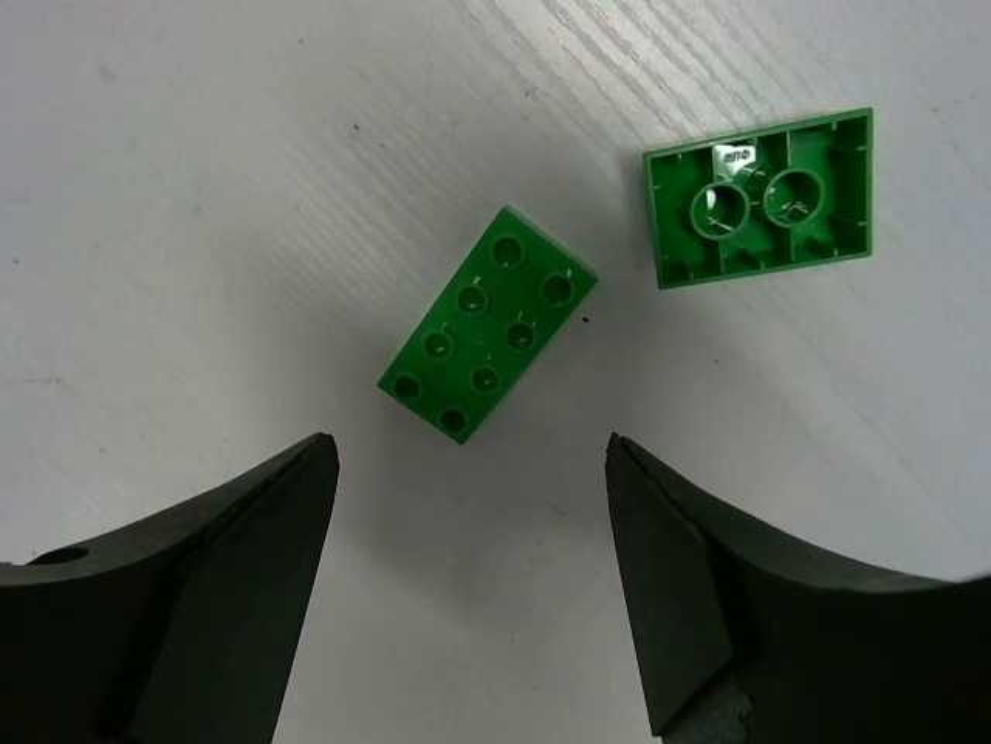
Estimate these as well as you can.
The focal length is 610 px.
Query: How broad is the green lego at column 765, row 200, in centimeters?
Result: 3.1 cm
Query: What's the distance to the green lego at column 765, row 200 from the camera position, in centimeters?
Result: 13.4 cm
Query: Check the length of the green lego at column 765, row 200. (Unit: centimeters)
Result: 4.6 cm
